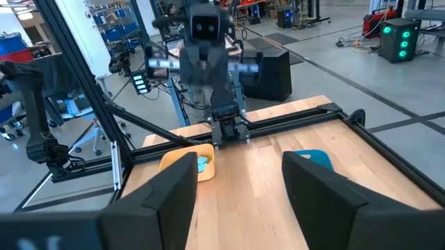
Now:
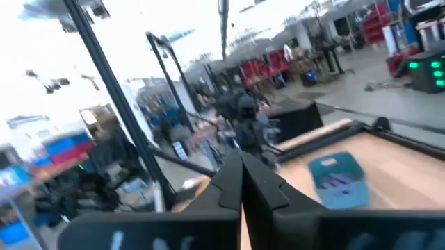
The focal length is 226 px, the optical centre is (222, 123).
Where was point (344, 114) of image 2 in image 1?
[312, 68]
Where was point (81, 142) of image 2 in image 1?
[14, 48]
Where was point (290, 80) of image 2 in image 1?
[267, 15]
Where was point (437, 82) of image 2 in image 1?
[400, 53]
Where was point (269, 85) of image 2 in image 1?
[243, 16]
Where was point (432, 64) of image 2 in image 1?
[404, 34]
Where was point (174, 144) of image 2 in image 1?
[135, 77]
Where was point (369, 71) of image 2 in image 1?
[345, 24]
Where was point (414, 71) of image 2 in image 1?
[385, 36]
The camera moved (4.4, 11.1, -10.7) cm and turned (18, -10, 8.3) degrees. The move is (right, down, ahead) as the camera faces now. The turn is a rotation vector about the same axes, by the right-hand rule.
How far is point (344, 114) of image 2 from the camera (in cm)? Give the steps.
Match in image 1: (312, 68)
Lens distortion: small
Corrected for the turn = (312, 68) rotated by (-18, 10, -8.3) degrees = (353, 122)
Shift in x = 353 - 344 = 9 px, too small to triangulate
Depth ≈ 335.0 cm
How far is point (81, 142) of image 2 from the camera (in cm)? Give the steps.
Match in image 1: (14, 48)
Lens distortion: small
Corrected for the turn = (14, 48) rotated by (-18, 10, -8.3) degrees = (80, 149)
Shift in y = 149 - 142 = 7 px, too small to triangulate
Depth ≈ 373.5 cm
